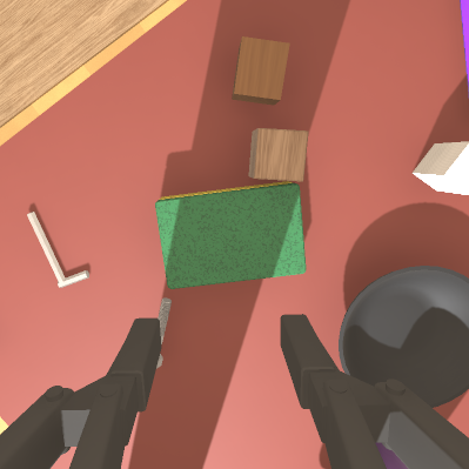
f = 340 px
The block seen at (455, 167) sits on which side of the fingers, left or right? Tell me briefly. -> I'd say right.
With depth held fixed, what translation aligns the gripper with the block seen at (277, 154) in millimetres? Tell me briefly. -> Move the gripper 39 mm right and 67 mm up.
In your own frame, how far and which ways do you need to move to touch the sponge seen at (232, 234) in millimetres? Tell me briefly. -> Estimate: 10 mm right, 12 mm up and 106 mm forward.
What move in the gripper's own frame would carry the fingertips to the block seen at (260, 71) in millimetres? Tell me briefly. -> Looks like 27 mm right, 120 mm up and 113 mm forward.
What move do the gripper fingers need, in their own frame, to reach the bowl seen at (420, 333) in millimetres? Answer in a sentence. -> 162 mm right, 73 mm down and 125 mm forward to get there.
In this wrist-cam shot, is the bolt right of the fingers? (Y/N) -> N.
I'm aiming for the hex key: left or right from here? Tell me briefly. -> From what I can see, left.
